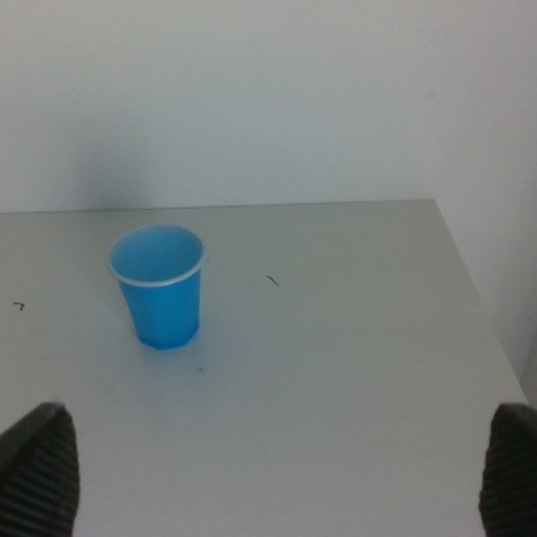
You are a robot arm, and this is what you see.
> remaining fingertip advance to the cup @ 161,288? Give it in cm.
33.2
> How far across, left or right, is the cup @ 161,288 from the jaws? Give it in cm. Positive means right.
-6.9
